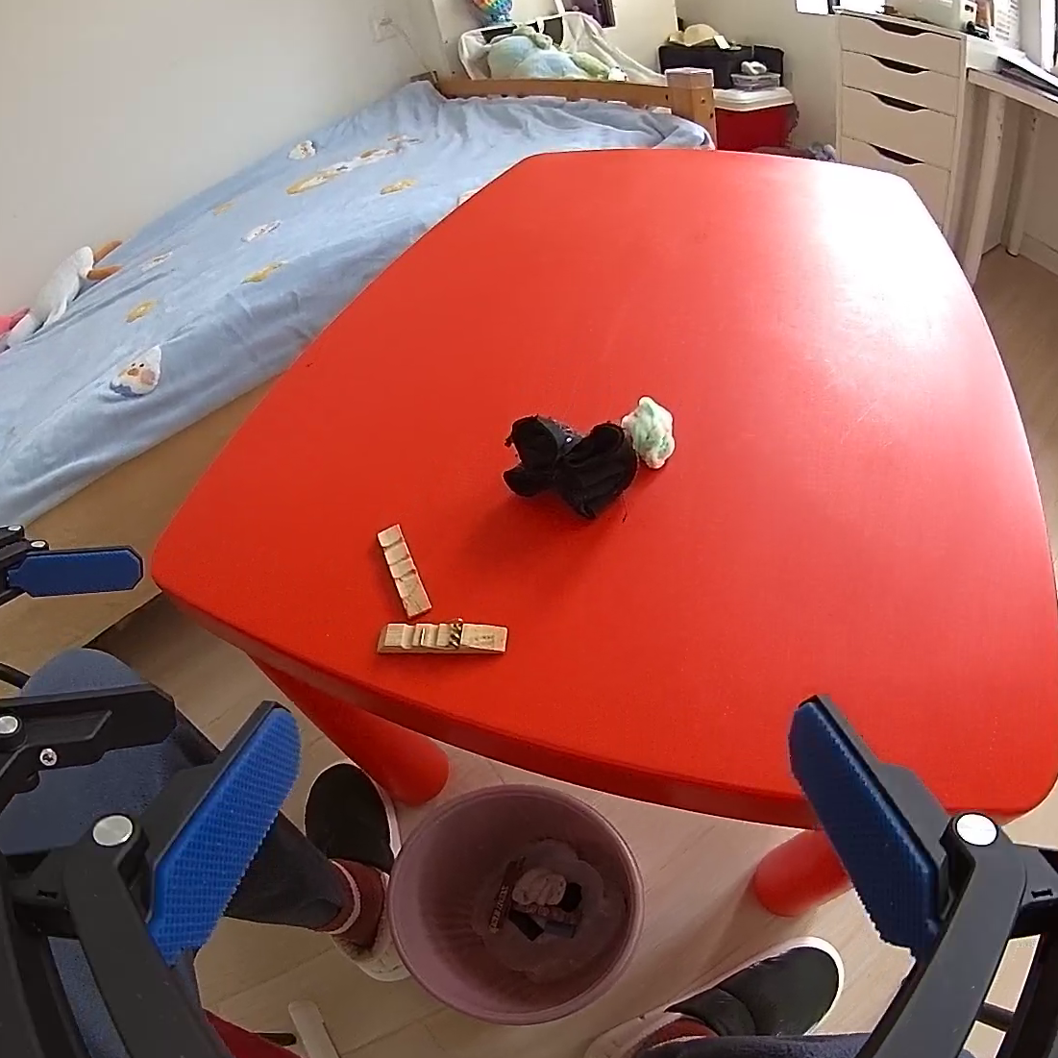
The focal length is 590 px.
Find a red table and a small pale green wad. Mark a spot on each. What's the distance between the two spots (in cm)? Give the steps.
Red table: pixel (810, 322), depth: about 35.6 cm
Small pale green wad: pixel (652, 430), depth: about 29.2 cm
Gap in the image plane: about 15.9 cm
Depth gap = 35.6 - 29.2 = 6.4 cm
Straight-line distance = sqrt(gap in the image plane^2 + depth gap^2) = sqrt(15.9^2 + 6.4^2) = 17.1 cm
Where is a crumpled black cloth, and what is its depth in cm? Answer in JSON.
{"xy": [575, 466], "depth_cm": 26.7}
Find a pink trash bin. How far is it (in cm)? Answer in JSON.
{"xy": [517, 903], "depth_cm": 55.5}
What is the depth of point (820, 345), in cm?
33.9
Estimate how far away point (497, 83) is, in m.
1.188
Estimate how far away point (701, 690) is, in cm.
22.1
